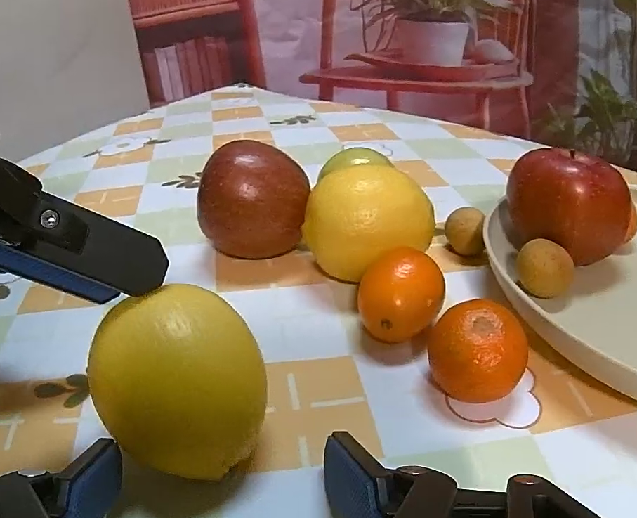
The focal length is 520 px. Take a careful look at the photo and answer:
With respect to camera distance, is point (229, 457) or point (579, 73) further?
point (579, 73)

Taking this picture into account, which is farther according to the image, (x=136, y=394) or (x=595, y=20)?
(x=595, y=20)

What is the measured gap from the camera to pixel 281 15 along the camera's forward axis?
2.799 ft

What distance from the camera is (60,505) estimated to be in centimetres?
8.5

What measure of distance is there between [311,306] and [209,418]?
4.90 inches

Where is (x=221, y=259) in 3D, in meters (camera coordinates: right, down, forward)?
(-0.053, 0.000, 0.287)

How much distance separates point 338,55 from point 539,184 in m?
0.747

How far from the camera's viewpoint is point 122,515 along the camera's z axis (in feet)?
0.483

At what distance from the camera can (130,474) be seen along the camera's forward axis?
0.162 metres

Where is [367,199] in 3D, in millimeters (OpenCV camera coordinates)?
(22, -27, 234)

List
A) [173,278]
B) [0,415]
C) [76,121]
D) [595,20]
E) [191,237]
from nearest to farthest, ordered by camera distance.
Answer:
[0,415] < [173,278] < [191,237] < [595,20] < [76,121]

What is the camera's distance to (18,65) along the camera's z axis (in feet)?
3.574

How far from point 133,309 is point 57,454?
0.081 m

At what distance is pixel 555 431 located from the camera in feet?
0.571

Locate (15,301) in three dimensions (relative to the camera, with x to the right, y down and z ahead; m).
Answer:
(-0.168, 0.021, 0.258)

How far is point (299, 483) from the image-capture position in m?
0.161

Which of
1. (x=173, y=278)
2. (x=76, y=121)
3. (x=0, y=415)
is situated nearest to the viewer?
(x=0, y=415)

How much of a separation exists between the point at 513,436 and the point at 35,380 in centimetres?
19.9

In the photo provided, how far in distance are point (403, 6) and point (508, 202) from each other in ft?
2.440

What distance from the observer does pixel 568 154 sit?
0.246 m

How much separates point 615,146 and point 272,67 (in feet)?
2.520

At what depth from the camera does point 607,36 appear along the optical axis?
0.911m

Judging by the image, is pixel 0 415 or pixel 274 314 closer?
pixel 0 415
